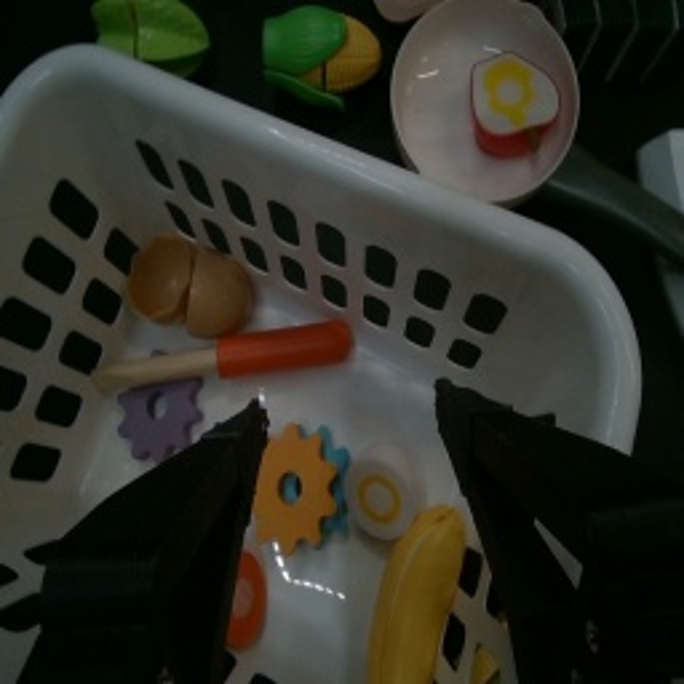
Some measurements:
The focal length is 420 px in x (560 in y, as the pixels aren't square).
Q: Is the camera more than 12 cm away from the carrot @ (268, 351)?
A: Yes.
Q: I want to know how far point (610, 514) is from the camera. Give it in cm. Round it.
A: 7
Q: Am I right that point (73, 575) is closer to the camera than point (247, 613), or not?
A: Yes.
